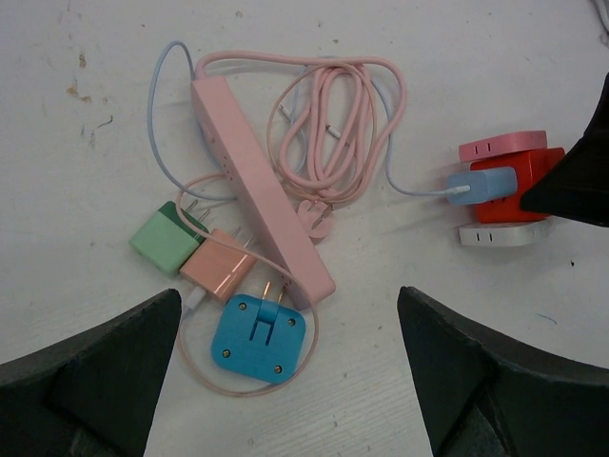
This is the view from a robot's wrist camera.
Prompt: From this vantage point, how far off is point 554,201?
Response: approx. 0.287 m

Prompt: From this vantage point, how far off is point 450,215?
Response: approx. 0.374 m

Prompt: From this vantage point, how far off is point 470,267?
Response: approx. 0.361 m

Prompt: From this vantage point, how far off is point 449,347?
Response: approx. 0.097 m

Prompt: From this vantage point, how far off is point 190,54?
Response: approx. 0.359 m

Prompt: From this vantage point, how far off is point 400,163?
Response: approx. 0.379 m

